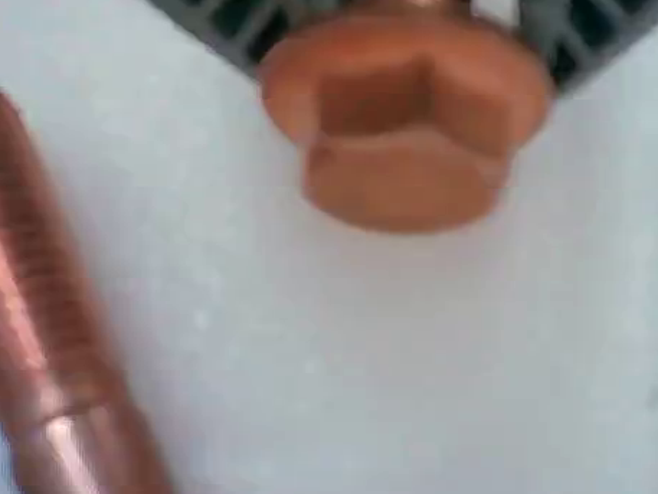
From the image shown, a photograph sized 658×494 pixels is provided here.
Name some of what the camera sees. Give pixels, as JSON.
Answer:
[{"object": "copper bolt", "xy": [406, 130]}]

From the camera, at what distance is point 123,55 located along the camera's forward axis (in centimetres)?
10.8

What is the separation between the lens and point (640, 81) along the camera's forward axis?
11.0 centimetres

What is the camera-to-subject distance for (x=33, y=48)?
10.6 cm

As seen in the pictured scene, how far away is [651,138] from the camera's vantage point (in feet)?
0.374

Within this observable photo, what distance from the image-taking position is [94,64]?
0.108m

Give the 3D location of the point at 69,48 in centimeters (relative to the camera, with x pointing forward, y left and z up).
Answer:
(10.7, 4.3, 3.3)

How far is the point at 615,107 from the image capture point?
11.1 centimetres

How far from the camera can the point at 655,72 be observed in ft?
0.359

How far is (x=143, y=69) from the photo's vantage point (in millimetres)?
109

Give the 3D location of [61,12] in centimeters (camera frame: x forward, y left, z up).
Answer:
(10.5, 4.4, 3.9)
